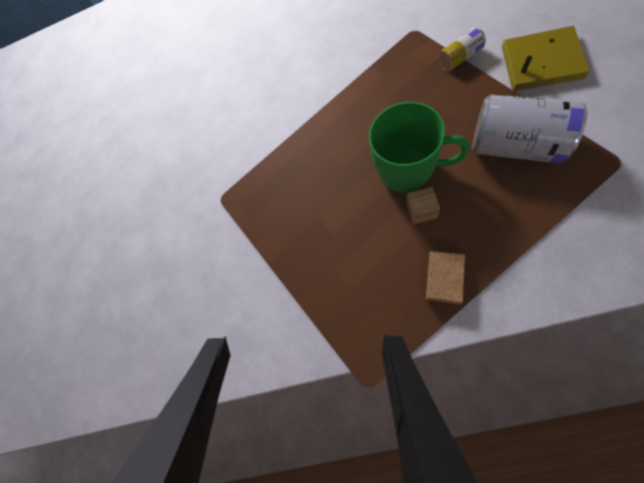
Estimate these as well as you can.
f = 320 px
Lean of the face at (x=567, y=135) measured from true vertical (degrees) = 50
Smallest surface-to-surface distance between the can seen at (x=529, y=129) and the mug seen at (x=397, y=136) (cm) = 1.7
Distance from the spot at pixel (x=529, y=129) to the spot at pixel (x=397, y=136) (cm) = 16.1
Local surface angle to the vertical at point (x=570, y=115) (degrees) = 86
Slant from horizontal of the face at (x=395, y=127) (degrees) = 87
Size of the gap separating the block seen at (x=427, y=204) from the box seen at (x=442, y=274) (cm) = 4.8
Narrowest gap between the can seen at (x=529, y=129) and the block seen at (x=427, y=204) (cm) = 7.6
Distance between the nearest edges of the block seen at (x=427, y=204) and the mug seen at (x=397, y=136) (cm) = 1.0
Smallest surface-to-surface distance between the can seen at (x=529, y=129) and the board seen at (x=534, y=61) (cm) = 5.5
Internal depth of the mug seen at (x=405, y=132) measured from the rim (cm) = 8.9
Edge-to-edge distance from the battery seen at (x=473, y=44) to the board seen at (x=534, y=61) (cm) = 2.8
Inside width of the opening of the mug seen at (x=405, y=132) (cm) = 8.6
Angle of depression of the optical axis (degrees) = 69
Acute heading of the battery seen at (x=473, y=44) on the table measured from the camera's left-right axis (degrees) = 32
